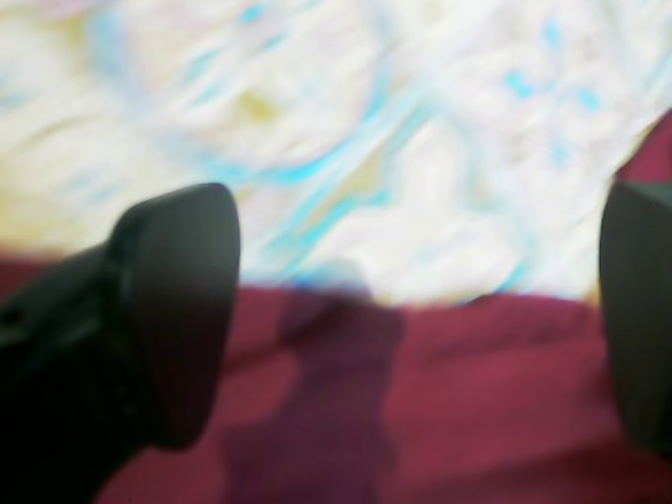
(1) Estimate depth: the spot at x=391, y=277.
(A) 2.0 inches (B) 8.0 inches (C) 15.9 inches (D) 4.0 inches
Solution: (B)
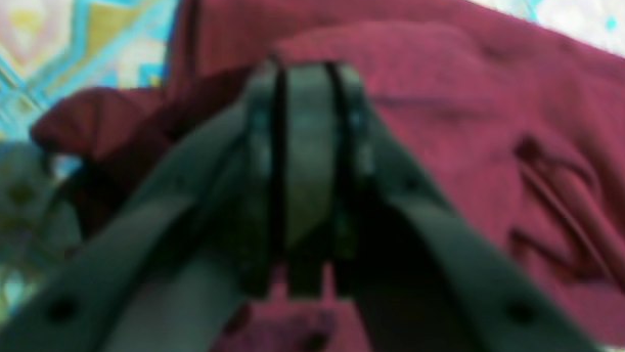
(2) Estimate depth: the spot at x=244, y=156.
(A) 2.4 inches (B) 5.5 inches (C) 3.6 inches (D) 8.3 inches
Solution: (C)
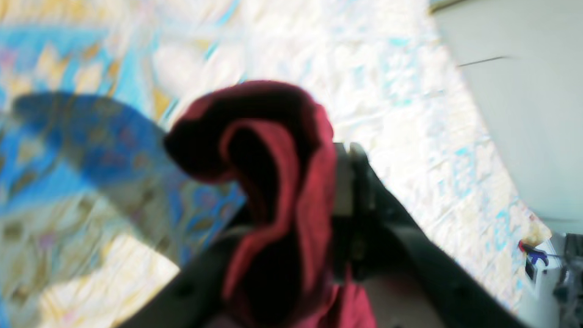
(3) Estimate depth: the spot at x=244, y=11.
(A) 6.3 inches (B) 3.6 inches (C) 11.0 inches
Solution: (C)
